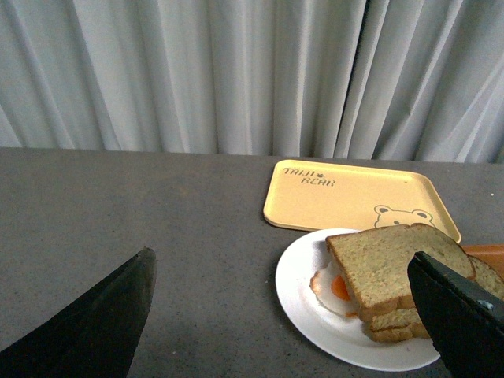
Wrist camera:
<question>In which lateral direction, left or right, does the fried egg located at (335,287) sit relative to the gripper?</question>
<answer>It's right for the fried egg located at (335,287).</answer>
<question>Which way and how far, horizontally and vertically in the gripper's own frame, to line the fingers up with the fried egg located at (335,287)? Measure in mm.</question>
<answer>Go 94 mm right and 224 mm down.</answer>
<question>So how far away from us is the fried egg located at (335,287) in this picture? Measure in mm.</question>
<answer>I'd say 387 mm.</answer>
